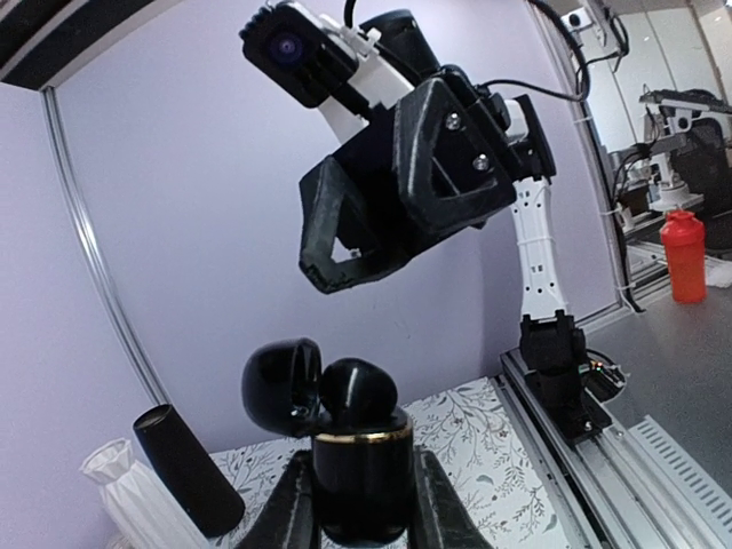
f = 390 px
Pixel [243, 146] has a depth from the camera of 67 cm.
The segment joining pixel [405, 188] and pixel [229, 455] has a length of 79 cm.
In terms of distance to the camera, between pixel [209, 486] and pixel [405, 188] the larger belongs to pixel [209, 486].
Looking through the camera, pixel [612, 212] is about 64 cm away.
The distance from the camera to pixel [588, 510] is 31 cm.
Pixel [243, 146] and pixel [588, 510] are 76 cm apart.
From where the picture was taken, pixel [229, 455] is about 72 cm away.
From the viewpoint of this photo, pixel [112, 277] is 74 cm away.
